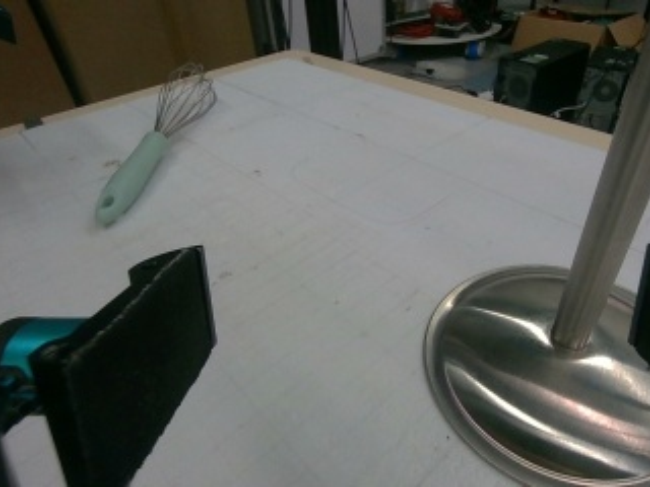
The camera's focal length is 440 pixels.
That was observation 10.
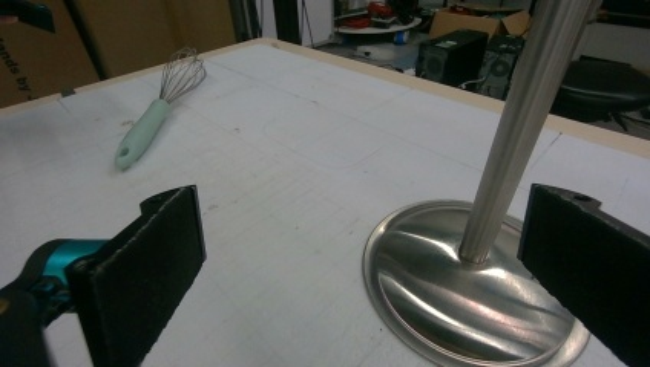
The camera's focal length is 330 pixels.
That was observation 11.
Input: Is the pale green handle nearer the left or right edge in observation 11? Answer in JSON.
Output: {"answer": "left"}
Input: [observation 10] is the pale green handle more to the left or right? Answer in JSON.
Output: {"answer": "left"}
